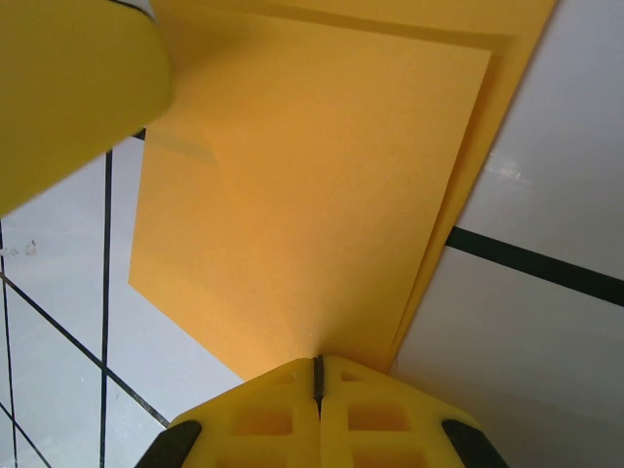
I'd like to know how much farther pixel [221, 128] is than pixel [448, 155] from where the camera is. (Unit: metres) 0.030
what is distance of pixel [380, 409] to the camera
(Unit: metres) 0.071
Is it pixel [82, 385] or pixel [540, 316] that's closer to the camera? pixel [540, 316]
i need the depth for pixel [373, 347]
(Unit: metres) 0.087
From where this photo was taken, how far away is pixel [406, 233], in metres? 0.078
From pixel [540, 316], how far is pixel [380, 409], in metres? 0.033
